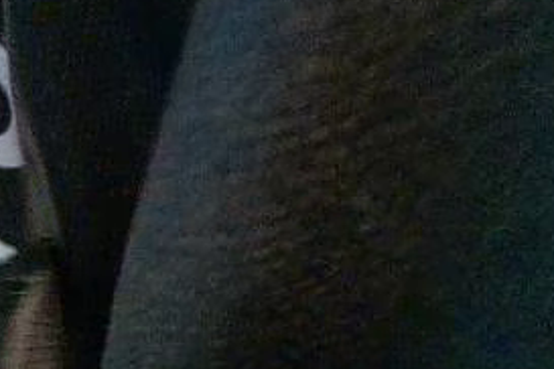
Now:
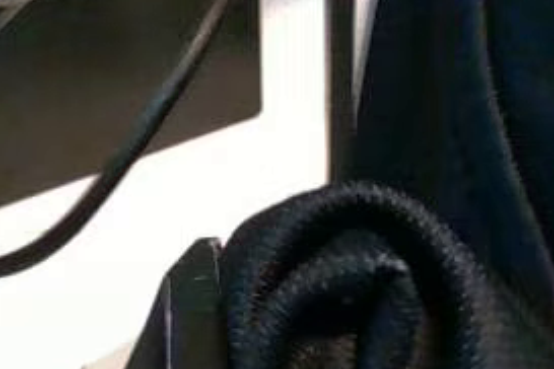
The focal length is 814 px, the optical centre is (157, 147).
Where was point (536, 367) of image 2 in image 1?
on the gripper
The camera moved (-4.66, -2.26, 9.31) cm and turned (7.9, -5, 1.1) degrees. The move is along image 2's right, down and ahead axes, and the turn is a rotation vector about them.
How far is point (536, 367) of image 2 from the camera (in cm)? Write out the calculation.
In image 1: it moves with the camera, so can't triangulate
Depth by eye ≈ 7.2 cm
